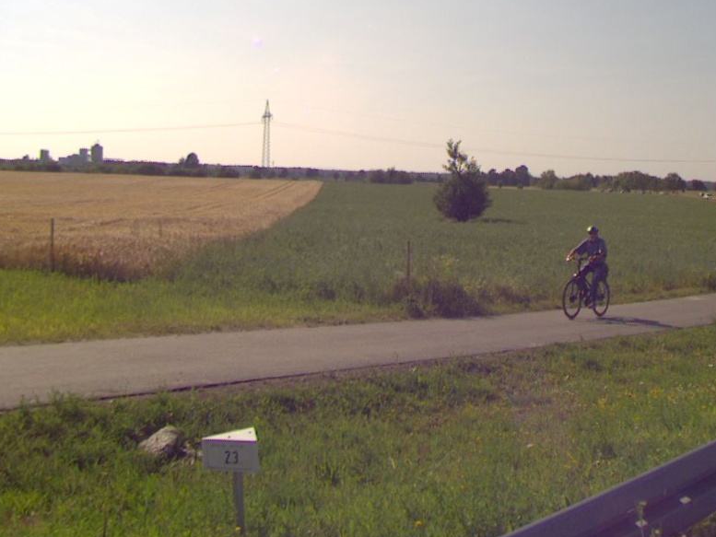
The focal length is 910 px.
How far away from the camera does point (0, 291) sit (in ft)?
51.2

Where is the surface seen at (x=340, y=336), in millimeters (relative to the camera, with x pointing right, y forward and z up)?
(-227, 12753, -891)

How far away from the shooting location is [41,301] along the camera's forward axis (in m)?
15.2

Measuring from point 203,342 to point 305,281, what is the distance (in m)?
5.62

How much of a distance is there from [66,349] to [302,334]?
3409 mm

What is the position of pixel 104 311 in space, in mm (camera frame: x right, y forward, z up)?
(-3657, 13352, -594)

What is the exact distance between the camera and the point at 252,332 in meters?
12.7

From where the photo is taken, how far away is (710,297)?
22.9 metres

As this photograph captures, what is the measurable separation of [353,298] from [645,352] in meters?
6.15

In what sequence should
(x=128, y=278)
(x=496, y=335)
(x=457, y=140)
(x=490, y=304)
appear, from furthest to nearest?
(x=457, y=140)
(x=128, y=278)
(x=490, y=304)
(x=496, y=335)

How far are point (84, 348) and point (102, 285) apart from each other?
23.2 feet

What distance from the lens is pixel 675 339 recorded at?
14.0m

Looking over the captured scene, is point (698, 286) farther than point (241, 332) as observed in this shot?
Yes

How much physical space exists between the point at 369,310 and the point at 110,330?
15.9ft

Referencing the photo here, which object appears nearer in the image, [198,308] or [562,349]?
[562,349]

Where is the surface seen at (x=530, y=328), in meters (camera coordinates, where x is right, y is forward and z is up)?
(2.79, 14.87, -0.91)

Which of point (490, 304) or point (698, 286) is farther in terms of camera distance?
point (698, 286)

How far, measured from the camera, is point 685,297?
2315 cm

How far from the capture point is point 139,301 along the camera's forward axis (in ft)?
49.8

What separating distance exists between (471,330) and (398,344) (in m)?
2.38

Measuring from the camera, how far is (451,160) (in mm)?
76303

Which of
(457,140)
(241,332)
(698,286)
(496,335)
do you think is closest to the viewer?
(241,332)

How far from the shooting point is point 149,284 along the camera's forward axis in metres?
18.0
